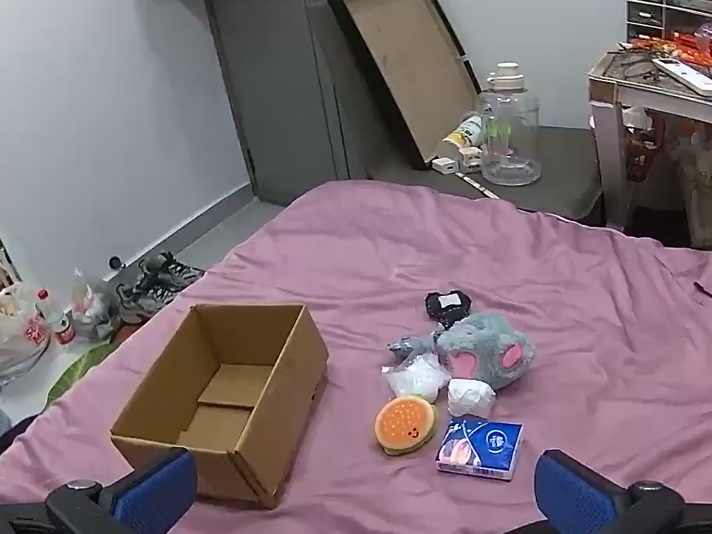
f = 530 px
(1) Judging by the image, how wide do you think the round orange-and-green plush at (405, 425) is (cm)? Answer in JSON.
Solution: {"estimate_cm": 6.0}
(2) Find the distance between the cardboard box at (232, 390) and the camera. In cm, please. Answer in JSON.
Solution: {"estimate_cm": 59.6}
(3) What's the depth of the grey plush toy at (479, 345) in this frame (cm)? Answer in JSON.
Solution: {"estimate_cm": 49.5}
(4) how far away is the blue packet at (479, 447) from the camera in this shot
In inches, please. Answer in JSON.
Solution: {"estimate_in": 17.7}
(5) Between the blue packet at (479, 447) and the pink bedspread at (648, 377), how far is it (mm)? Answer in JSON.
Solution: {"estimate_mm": 214}
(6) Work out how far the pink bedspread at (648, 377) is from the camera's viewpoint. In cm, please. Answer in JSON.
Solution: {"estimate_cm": 50.2}
